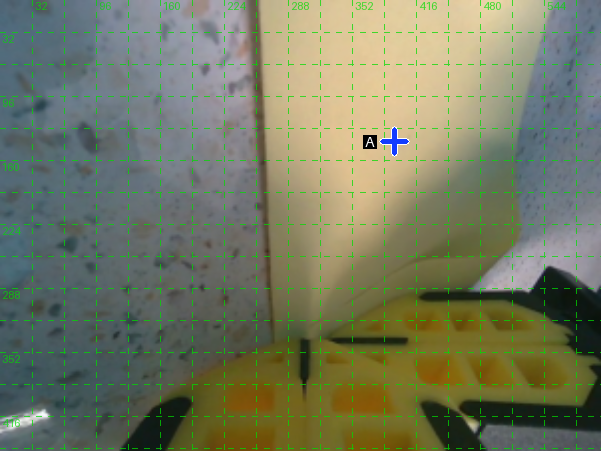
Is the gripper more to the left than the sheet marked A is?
Yes.
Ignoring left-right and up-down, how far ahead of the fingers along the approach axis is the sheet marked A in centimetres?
~1.7cm.
